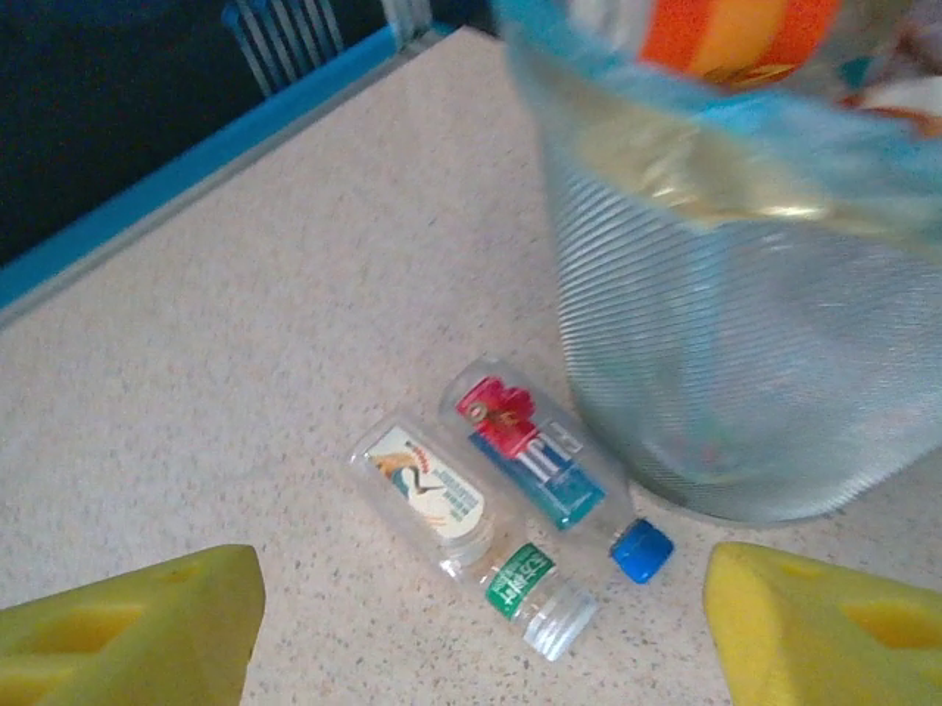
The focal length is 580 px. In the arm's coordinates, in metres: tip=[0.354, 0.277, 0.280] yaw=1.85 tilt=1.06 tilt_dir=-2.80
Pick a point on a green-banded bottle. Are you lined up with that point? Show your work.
Green-banded bottle: pixel (465, 539)
Where the gripper would land, going straight down: (537, 697)
Gap right in the picture ≈ -0.032 m
Gap up in the picture ≈ 0.070 m
Picture right, in the arm's axes = (cos(yaw), sin(yaw)) = (cos(1.85), sin(1.85)) = (-0.276, 0.961)
Picture up, in the arm's axes = (-sin(yaw), cos(yaw)) = (-0.961, -0.276)
Move = gap right × picture right + gap up × picture up = -0.032 × (-0.276, 0.961) + 0.070 × (-0.961, -0.276) = (-0.058, -0.050) m
New position = tip + move = (0.354, 0.277) + (-0.058, -0.050) = (0.296, 0.227) m
Distance to move = √((-0.058)² + (-0.050)²) = 0.077 m
Lined up (within 0.02 m)? 0.077 ≥ 0.02, so no
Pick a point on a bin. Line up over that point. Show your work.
Bin: pixel (736, 339)
Where the gripper would land, going straight down: (537, 697)
Gap right in the picture ≈ 0.079 m
Gap up in the picture ≈ 0.089 m
Picture right, in the arm's axes = (cos(yaw), sin(yaw)) = (cos(1.85), sin(1.85)) = (-0.276, 0.961)
Picture up, in the arm's axes = (-sin(yaw), cos(yaw)) = (-0.961, -0.276)
Move = gap right × picture right + gap up × picture up = 0.079 × (-0.276, 0.961) + 0.089 × (-0.961, -0.276) = (-0.107, 0.051) m
New position = tip + move = (0.354, 0.277) + (-0.107, 0.051) = (0.247, 0.328) m
Distance to move = √((-0.107)² + 0.051²) = 0.119 m
Lined up before moving (within 0.02 m)? 0.119 ≥ 0.02, so no
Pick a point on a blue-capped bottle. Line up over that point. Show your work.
Blue-capped bottle: pixel (537, 464)
Where the gripper would land, going straight down: (537, 697)
Gap right in the picture ≈ 0.009 m
Gap up in the picture ≈ 0.112 m
Picture right, in the arm's axes = (cos(yaw), sin(yaw)) = (cos(1.85), sin(1.85)) = (-0.276, 0.961)
Picture up, in the arm's axes = (-sin(yaw), cos(yaw)) = (-0.961, -0.276)
Move = gap right × picture right + gap up × picture up = 0.009 × (-0.276, 0.961) + 0.112 × (-0.961, -0.276) = (-0.110, -0.022) m
New position = tip + move = (0.354, 0.277) + (-0.110, -0.022) = (0.244, 0.255) m
Distance to move = √((-0.110)² + (-0.022)²) = 0.112 m
Lined up before moving (within 0.02 m)? 0.112 ≥ 0.02, so no
